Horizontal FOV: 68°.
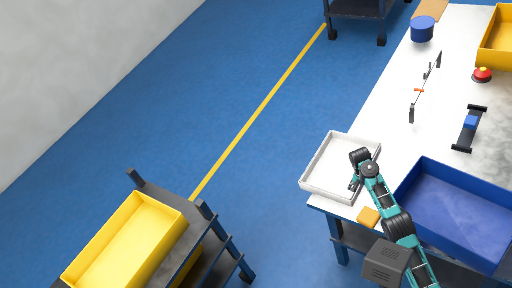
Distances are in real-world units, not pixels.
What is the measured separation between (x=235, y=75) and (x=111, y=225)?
8.835ft

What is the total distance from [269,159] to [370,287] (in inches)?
55.82

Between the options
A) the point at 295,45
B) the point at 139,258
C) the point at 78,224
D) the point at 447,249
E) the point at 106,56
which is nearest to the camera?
the point at 447,249

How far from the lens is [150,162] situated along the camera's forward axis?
391.6 cm

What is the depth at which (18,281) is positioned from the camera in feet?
11.061

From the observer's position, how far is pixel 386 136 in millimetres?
2241

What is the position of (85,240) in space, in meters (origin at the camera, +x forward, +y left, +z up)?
(3.471, 1.553, -0.879)

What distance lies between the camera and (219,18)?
5509 millimetres

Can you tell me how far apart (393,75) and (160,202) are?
1.711m

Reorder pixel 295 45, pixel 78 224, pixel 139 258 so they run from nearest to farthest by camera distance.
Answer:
1. pixel 139 258
2. pixel 78 224
3. pixel 295 45

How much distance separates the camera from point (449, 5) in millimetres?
2883

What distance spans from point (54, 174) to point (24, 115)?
2.428 feet

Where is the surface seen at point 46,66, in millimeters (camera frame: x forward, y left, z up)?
(4290, 2359, 873)

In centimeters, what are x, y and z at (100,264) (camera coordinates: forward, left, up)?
(215.0, 87.8, -68.0)

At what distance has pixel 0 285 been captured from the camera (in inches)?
133.73

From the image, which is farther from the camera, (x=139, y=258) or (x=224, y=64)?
(x=224, y=64)

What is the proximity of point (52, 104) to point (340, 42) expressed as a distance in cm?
342.3

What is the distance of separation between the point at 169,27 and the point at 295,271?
13.610ft

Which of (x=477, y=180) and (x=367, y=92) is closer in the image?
(x=477, y=180)

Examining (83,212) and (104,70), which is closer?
(83,212)

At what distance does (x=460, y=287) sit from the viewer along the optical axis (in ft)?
6.674

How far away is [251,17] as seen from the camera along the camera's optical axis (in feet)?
17.327

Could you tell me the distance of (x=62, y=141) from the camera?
15.001 ft
